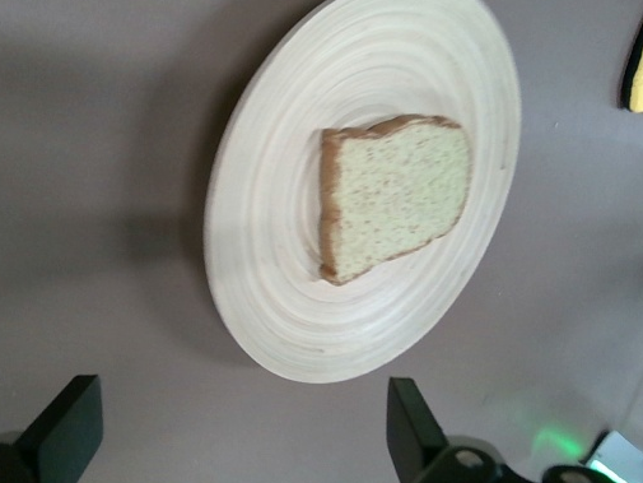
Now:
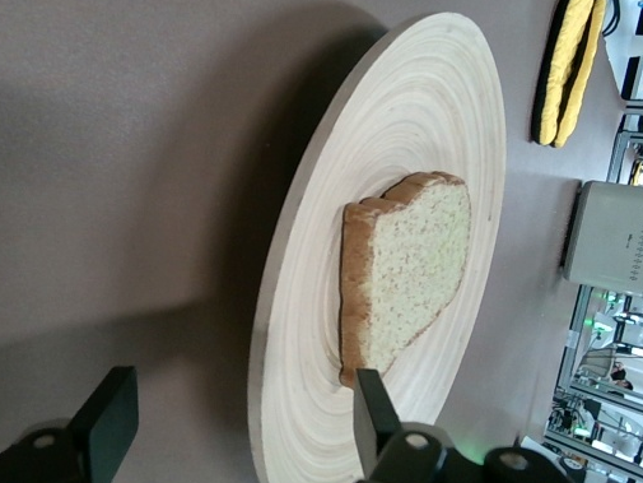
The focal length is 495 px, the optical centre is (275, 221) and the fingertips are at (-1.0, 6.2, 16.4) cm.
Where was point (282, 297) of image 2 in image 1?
[239, 183]
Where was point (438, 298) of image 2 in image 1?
[429, 227]
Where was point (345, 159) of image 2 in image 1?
[316, 90]
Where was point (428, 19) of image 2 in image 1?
out of view
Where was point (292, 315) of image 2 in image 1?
[259, 202]
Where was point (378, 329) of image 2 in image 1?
[350, 235]
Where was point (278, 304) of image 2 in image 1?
[235, 187]
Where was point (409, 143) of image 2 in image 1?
[400, 87]
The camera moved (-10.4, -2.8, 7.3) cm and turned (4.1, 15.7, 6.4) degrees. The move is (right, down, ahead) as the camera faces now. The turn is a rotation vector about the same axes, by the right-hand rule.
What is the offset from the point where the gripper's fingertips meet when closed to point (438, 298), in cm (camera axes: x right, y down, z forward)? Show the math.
In image 1: (429, 227)
Lens distortion: small
With the camera's turn undone = (429, 227) rotated by (-4.1, -15.7, -6.4) degrees = (291, 252)
Parallax in x = 291 − 438 = -147 px
Pixels from centre = 291 − 275 = 16 px
Depth = (focal length × move right − pixels from centre × move ahead) ÷ parallax = (495 × (-10.4) − 16 × 7.3) ÷ (-147) = (-5148 − 116.8) ÷ (-147) = -5264.8 ÷ (-147) = 35.8 cm
Right of the camera = (x − centre x) × depth ÷ focal length = (438 − 275) × 35.8 ÷ 495 = 11.8 cm
Down from the camera = (y − centre y) × depth ÷ focal length = (298 − 221) × 35.8 ÷ 495 = 5.6 cm
Offset = (right, down, depth) − fingertips = (11.8, 5.6, 35.8) − (-1.0, 6.2, 16.4) = (12.8, -0.6, 19.4) cm
Would closing now pinch that exact spot? no
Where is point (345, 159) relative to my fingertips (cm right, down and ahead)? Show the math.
In image 1: (316, 90)
Lens distortion: small
With the camera's turn undone = (316, 90) rotated by (-4.1, -15.7, -6.4) degrees = (167, 129)
Parallax in x = 167 − 345 = -178 px
Pixels from centre = 167 − 275 = -108 px
Depth = (focal length × move right − pixels from centre × move ahead) ÷ parallax = (495 × (-10.4) − (-108) × 7.3) ÷ (-178) = (-5148 − (-788.4)) ÷ (-178) = -4359.6 ÷ (-178) = 24.5 cm
Right of the camera = (x − centre x) × depth ÷ focal length = (345 − 275) × 24.5 ÷ 495 = 3.5 cm
Down from the camera = (y − centre y) × depth ÷ focal length = (159 − 221) × 24.5 ÷ 495 = -3.1 cm
Offset = (right, down, depth) − fingertips = (3.5, -3.1, 24.5) − (-1.0, 6.2, 16.4) = (4.5, -9.3, 8.1) cm
Would closing now pinch that exact spot? no
